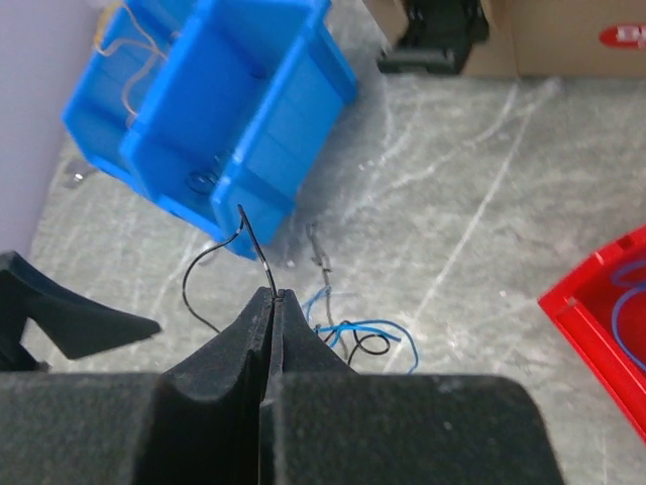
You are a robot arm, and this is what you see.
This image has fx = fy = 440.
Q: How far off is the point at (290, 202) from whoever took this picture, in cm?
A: 45.8 cm
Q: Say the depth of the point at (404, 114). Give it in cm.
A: 44.0 cm
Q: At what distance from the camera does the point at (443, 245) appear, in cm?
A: 39.1 cm
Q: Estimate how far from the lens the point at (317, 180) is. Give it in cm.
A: 46.7 cm
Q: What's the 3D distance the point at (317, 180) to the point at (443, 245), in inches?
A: 6.0 in
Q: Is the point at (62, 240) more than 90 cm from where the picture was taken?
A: no
